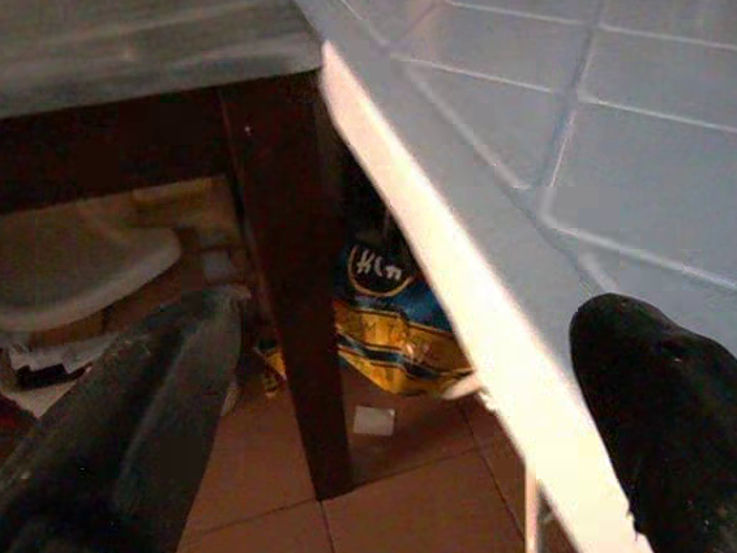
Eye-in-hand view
* **the surface at [699, 206] ↔ the surface at [727, 425] distance:** 0.16 m.
* **the surface at [390, 281] ↔ the surface at [145, 265] distance:** 0.39 m.
* **the surface at [255, 99] ↔ the surface at [315, 4] distance:** 0.10 m.
